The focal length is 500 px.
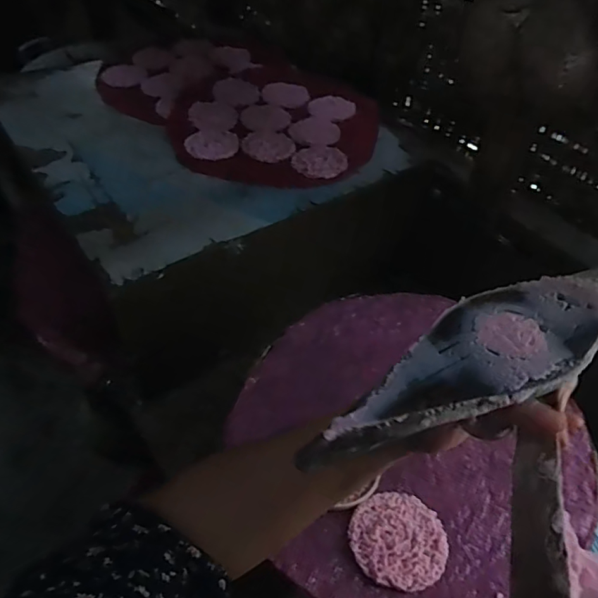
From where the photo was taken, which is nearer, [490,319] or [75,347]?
[490,319]

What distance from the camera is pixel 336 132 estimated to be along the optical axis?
803mm

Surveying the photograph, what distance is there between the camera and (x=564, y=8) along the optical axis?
1.837ft

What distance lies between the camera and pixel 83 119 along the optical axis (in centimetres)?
80.4

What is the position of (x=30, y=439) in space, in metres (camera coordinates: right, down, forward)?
(-0.752, 0.394, 1.354)

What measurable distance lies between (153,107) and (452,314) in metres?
0.708

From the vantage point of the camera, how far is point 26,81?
33.78 inches

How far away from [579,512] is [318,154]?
0.561 metres

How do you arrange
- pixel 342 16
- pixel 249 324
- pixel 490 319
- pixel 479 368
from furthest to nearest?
1. pixel 342 16
2. pixel 249 324
3. pixel 490 319
4. pixel 479 368

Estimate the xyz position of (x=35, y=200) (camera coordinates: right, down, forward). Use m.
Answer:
(-0.579, -0.214, 1.090)

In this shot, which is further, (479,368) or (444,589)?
(444,589)

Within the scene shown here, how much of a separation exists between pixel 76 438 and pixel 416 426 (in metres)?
1.384

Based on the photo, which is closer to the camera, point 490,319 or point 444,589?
point 490,319

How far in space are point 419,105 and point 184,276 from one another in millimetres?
666

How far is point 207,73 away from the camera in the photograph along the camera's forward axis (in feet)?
2.948

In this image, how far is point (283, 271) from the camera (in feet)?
2.278

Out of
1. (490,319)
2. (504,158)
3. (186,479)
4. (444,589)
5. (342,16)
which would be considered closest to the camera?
(490,319)

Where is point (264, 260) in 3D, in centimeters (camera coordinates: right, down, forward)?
(-4.7, -5.1, 67.1)

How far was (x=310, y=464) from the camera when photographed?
0.222 m

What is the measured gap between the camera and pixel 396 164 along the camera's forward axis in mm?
753

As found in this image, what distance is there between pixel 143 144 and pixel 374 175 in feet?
1.135

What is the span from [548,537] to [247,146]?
657mm

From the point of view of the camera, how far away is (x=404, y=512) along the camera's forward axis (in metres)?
0.430
